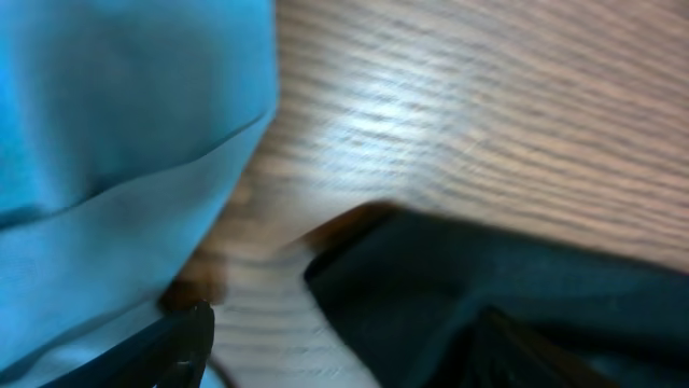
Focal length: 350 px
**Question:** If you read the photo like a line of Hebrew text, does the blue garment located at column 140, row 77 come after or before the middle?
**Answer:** after

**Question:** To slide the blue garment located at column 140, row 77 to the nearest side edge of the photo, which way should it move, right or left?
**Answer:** left

